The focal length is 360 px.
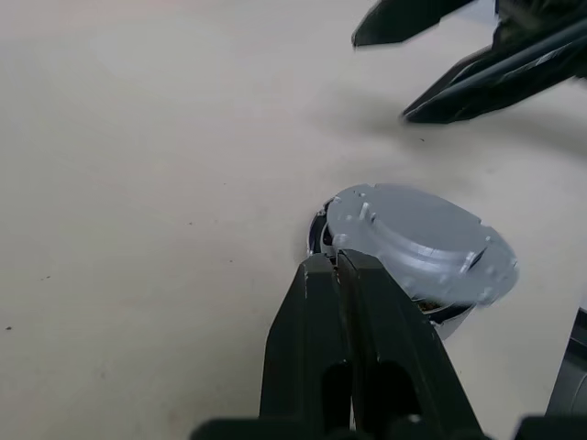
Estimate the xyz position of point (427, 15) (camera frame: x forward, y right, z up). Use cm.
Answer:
(19.4, 7.2, 11.2)

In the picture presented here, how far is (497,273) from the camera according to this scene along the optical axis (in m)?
0.135

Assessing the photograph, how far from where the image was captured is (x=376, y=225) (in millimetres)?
139

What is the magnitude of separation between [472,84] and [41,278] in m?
0.200

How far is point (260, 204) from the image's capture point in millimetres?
209

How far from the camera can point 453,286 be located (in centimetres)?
12.6

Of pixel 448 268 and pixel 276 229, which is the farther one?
pixel 276 229

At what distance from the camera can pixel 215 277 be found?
17.2 centimetres

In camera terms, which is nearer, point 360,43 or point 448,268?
point 448,268

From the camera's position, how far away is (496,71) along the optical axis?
132 mm

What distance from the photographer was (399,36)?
0.202 meters

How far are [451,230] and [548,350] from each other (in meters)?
0.072

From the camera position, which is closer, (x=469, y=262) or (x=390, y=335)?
(x=390, y=335)

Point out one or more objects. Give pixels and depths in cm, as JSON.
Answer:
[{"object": "grey lid", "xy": [418, 241], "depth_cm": 13.1}]

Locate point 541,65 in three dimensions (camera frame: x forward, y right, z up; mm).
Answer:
(131, 91, 57)

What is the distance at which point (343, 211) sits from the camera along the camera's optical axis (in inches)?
5.87

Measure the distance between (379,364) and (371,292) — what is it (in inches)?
0.61

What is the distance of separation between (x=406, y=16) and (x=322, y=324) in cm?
19.1
